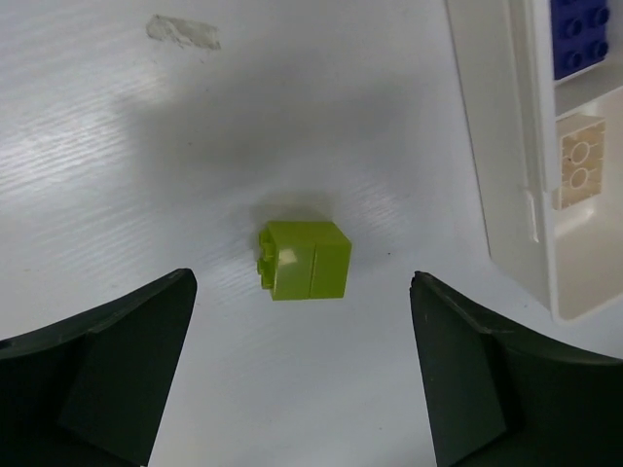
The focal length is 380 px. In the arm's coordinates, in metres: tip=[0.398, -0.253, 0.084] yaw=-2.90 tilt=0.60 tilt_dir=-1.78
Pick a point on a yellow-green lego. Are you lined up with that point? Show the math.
Yellow-green lego: at (304, 260)
Where the gripper would land if lowered straight down: (276, 243)
Offset right in the picture ≈ 0.014 m
Offset up in the picture ≈ -0.007 m
Picture right, in the arm's axes = (cos(yaw), sin(yaw)) = (cos(-2.90), sin(-2.90)) = (-0.971, -0.239)
Picture up, in the arm's axes = (-sin(yaw), cos(yaw)) = (0.239, -0.971)
Move = offset right · picture right + offset up · picture up = 0.014 · (-0.971, -0.239) + (-0.007) · (0.239, -0.971) = (-0.015, 0.003) m
New position = tip + move = (0.398, -0.253) + (-0.015, 0.003) = (0.383, -0.250) m
Length of the move = √((-0.015)² + 0.003²) = 0.015 m
Lined up (within 0.02 m)? 0.015 < 0.02, so yes
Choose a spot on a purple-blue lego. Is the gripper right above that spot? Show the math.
Purple-blue lego: at (578, 19)
Where the gripper would land if lowered straight down: (276, 243)
Offset right in the picture ≈ 0.160 m
Offset up in the picture ≈ 0.105 m
Picture right, in the arm's axes = (cos(yaw), sin(yaw)) = (cos(-2.90), sin(-2.90)) = (-0.971, -0.239)
Picture up, in the arm's axes = (-sin(yaw), cos(yaw)) = (0.239, -0.971)
Move = offset right · picture right + offset up · picture up = 0.160 · (-0.971, -0.239) + 0.105 · (0.239, -0.971) = (-0.130, -0.140) m
New position = tip + move = (0.398, -0.253) + (-0.130, -0.140) = (0.268, -0.393) m
Length of the move = √((-0.130)² + (-0.140)²) = 0.191 m
Lined up (within 0.02 m)? 0.191 ≥ 0.02, so no
